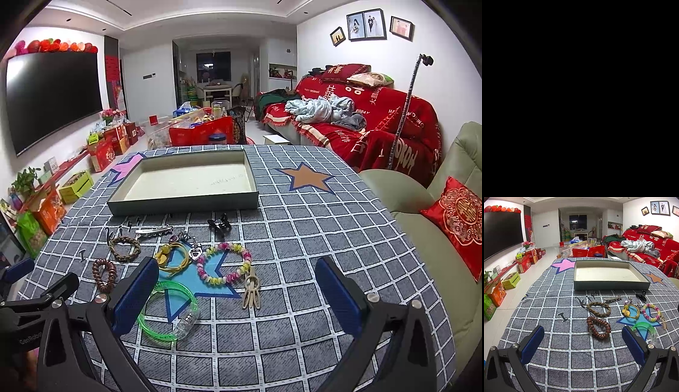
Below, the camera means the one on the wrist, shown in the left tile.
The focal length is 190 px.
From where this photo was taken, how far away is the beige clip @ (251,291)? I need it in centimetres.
The beige clip @ (251,291) sits about 20cm away.
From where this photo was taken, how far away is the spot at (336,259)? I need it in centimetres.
The spot at (336,259) sits about 23cm away.
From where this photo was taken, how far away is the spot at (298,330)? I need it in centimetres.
The spot at (298,330) sits about 16cm away.
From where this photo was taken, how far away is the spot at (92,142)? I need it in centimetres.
The spot at (92,142) sits about 192cm away.
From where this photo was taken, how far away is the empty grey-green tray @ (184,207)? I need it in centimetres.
The empty grey-green tray @ (184,207) sits about 31cm away.
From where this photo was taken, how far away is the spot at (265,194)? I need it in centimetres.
The spot at (265,194) sits about 36cm away.
